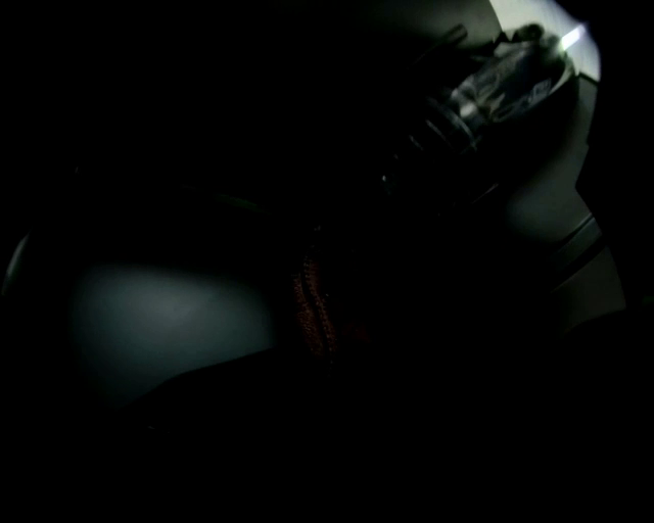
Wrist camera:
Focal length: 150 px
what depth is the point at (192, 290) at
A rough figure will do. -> Approximately 79 mm.
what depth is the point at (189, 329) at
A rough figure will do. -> Approximately 68 mm.
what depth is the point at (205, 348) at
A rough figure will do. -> Approximately 68 mm.
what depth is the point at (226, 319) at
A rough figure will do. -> Approximately 81 mm.
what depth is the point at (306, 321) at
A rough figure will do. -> Approximately 97 mm.
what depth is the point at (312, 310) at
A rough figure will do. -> Approximately 99 mm.
